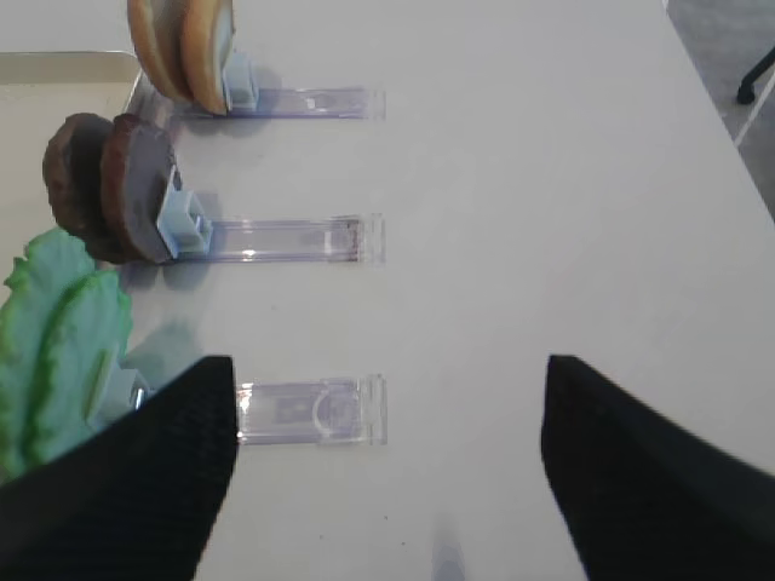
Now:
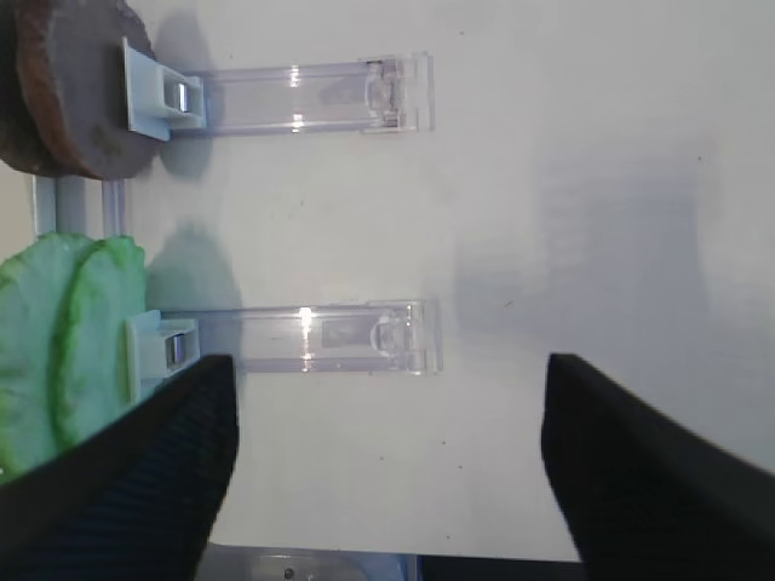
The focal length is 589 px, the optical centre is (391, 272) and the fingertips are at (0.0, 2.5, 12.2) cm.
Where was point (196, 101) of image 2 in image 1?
[206, 233]
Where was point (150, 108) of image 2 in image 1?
[176, 216]
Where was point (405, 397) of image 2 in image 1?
[348, 469]
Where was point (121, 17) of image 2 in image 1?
[170, 164]
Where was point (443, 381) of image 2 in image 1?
[388, 453]
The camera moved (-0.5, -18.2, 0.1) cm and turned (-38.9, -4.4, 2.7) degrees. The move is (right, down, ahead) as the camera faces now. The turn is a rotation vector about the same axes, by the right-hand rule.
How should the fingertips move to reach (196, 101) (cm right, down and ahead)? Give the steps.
Match in image 1: (206, 233)
Lens distortion: small
With the camera's turn undone = (206, 233) rotated by (38.9, 4.4, -2.7) degrees = (188, -250)
Disparity in y = -250 − 101 = -351 px
Pixels from centre = -250 − 272 = -522 px
Depth = (focal length × move down − pixels from centre × move ahead) / disparity = (589 × (-18.2) − (-522) × 0.1) / (-351) = (-10719.8 − (-52.2)) / (-351) = -10667.6 / (-351) = 30.4 cm
Right of the camera = (x − centre x) × depth / focal length = (196 − 391) × 30.4 / 589 = -10.1 cm
Down from the camera = (y − centre y) × depth / focal length = (101 − 272) × 30.4 / 589 = -8.8 cm
Offset = (right, down, depth) − fingertips = (-10.1, -8.8, 30.4) − (0.0, 2.5, 12.2) = (-10.1, -11.3, 18.2) cm
Between the fingers? no
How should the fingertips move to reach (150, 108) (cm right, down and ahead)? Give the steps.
Match in image 1: (176, 216)
Lens distortion: small
With the camera's turn undone = (176, 216) rotated by (38.9, 4.4, -2.7) degrees = (143, -276)
Disparity in y = -276 − 108 = -384 px
Pixels from centre = -276 − 272 = -548 px
Depth = (focal length × move down − pixels from centre × move ahead) / disparity = (589 × (-18.2) − (-548) × 0.1) / (-384) = (-10719.8 − (-54.8)) / (-384) = -10665 / (-384) = 27.8 cm
Right of the camera ≈ -11.2 cm
Down from the camera ≈ -7.7 cm
Offset = (right, down, depth) − fingertips = (-11.2, -7.7, 27.8) − (0.0, 2.5, 12.2) = (-11.2, -10.2, 15.6) cm
Between the fingers? no
